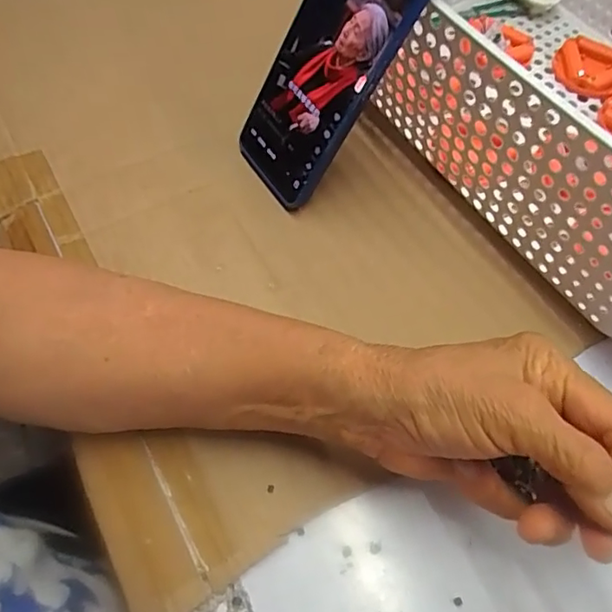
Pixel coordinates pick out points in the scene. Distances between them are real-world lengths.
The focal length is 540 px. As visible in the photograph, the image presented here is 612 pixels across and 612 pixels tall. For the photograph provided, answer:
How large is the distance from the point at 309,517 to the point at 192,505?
0.060 m

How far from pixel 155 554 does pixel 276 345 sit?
4.83 inches

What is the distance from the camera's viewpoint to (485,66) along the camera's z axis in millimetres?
281

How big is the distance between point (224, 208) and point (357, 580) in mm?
245

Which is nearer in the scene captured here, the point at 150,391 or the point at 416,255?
the point at 150,391

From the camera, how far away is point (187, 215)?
1.230ft

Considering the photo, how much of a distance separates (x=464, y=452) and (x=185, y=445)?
0.482ft

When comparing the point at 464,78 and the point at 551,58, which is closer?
the point at 464,78

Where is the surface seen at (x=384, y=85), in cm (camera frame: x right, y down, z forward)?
(5.6, -15.5, 37.6)

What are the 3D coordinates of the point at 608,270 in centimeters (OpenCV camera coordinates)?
(16.8, -1.9, 29.2)

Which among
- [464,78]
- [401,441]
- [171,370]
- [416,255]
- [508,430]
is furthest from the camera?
[416,255]

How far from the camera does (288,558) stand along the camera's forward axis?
10.74 inches

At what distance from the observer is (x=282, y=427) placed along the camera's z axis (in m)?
0.263

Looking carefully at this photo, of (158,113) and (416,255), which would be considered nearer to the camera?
(416,255)

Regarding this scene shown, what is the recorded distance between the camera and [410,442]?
0.230 metres

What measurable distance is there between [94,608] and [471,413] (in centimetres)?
24.7

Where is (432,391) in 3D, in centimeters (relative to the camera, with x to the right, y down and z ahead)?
(5.2, 3.5, 21.8)

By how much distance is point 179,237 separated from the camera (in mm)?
365

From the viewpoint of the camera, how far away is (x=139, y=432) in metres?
0.291

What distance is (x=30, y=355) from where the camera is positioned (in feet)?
0.867

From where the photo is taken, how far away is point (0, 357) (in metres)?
0.268

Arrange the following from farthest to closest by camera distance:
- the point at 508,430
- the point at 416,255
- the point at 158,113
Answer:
the point at 158,113 → the point at 416,255 → the point at 508,430

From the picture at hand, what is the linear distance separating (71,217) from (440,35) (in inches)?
10.19
